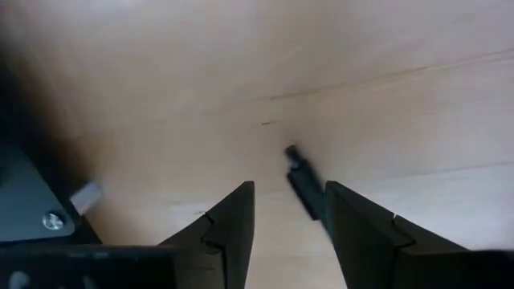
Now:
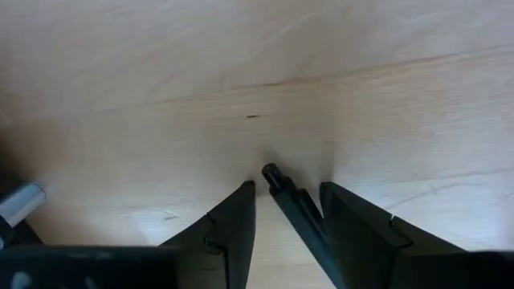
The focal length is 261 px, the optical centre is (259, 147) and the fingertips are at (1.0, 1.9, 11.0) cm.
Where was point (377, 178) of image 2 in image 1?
[381, 171]
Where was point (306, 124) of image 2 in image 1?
[314, 126]
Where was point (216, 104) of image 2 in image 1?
[238, 114]
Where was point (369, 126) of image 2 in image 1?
[368, 127]
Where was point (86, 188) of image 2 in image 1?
[135, 186]
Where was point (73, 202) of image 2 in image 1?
[125, 198]
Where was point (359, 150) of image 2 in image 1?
[362, 147]
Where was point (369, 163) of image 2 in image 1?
[373, 157]
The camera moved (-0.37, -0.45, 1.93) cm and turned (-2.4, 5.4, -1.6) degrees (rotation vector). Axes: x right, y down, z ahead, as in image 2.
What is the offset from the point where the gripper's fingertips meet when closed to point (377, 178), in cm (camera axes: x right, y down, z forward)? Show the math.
In image 1: (381, 171)
Lens distortion: small
With the camera's turn undone = (381, 171) rotated by (2.4, -5.4, 1.6) degrees = (351, 162)
Parallax in x = 351 - 377 = -26 px
Pixels from centre = 351 - 259 = 92 px
Depth = (focal length * move right - pixels from centre * move ahead) / parallax = (261 * (-0.37) - 92 * 1.93) / (-26) = (-96.57 - 177.56) / (-26) = -274.13 / (-26) = 10.5 cm
Right of the camera = (x - centre x) * depth / focal length = (377 - 259) * 10.5 / 261 = 4.7 cm
Down from the camera = (y - centre y) * depth / focal length = (178 - 147) * 10.5 / 261 = 1.2 cm
From the fingertips = (right, down, depth) - fingertips = (4.7, 1.2, 10.5) - (1.0, 1.9, 11.0) = (3.7, -0.7, -0.5) cm
Between the fingers? maybe
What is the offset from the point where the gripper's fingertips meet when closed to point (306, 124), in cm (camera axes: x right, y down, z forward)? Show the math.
In image 1: (314, 126)
Lens distortion: small
With the camera's turn undone = (314, 126) rotated by (2.4, -5.4, 1.6) degrees = (290, 117)
Parallax in x = 290 - 306 = -16 px
Pixels from centre = 290 - 259 = 31 px
Depth = (focal length * move right - pixels from centre * move ahead) / parallax = (261 * (-0.37) - 31 * 1.93) / (-16) = (-96.57 - 59.83) / (-16) = -156.4 / (-16) = 9.8 cm
Right of the camera = (x - centre x) * depth / focal length = (306 - 259) * 9.8 / 261 = 1.8 cm
Down from the camera = (y - centre y) * depth / focal length = (124 - 147) * 9.8 / 261 = -0.9 cm
From the fingertips = (right, down, depth) - fingertips = (1.8, -0.9, 9.8) - (1.0, 1.9, 11.0) = (0.8, -2.8, -1.2) cm
Between the fingers? no
